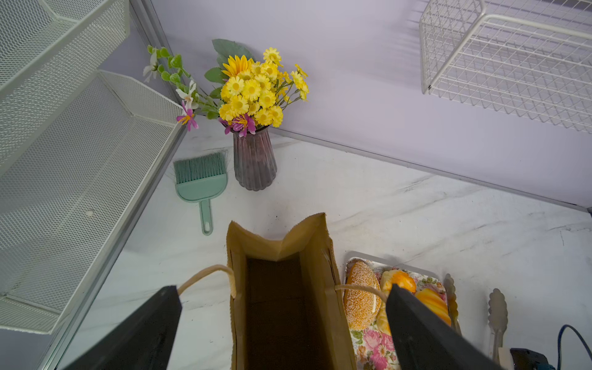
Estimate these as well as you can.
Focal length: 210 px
<question>Please tell me how far I should go up or down in the tool frame to center on the paper bag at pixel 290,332. Reply in plain English.</question>
<answer>Looks like 0.320m down.</answer>
<question>What lateral offset do the fingertips have to make up to be aligned with the pale yellow bun at pixel 360,302? Reply in plain English.</question>
<answer>Looks like 0.132m to the right.</answer>
<question>What's the along-axis gap between the gripper tips and the paper bag? Reply in plain English.</question>
<answer>I'd say 0.165m.</answer>
